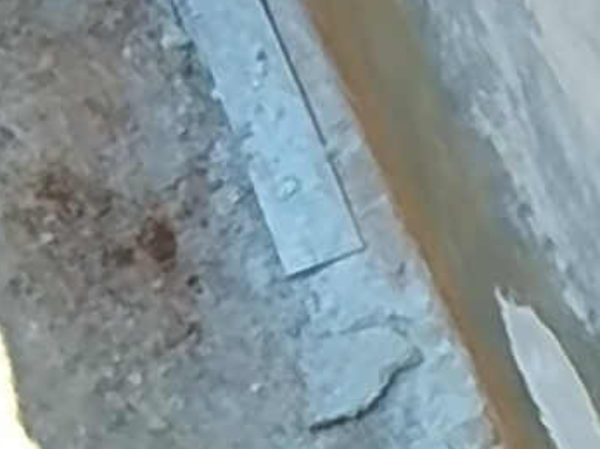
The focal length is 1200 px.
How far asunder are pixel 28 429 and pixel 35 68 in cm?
52.7

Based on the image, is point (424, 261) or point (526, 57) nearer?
point (526, 57)

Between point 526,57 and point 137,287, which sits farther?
point 137,287

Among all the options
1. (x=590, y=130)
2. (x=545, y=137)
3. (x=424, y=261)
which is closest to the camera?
(x=590, y=130)

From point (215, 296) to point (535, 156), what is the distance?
2.399 ft

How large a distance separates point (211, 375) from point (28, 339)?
0.856 ft

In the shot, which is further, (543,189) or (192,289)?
(192,289)

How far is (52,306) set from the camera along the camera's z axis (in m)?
1.646

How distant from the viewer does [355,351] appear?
1.565 m

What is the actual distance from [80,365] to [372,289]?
40.8 cm

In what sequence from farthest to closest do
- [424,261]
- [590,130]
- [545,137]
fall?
1. [424,261]
2. [545,137]
3. [590,130]

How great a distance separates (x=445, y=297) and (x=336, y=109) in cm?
37.8

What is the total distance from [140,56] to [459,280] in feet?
1.984

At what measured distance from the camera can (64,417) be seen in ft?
5.250

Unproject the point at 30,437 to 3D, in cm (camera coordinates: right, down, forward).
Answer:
(-36.3, 28.7, 160.2)

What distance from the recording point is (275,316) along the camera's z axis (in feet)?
5.235

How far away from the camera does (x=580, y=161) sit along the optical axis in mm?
886

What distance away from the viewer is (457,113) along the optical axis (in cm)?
113.1

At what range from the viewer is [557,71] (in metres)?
0.861

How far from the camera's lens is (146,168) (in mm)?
1694

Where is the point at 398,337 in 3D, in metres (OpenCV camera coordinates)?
(0.129, 0.149, 1.563)

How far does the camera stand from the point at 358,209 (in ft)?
5.349

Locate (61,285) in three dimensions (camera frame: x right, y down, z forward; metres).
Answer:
(-0.330, 0.085, 1.656)
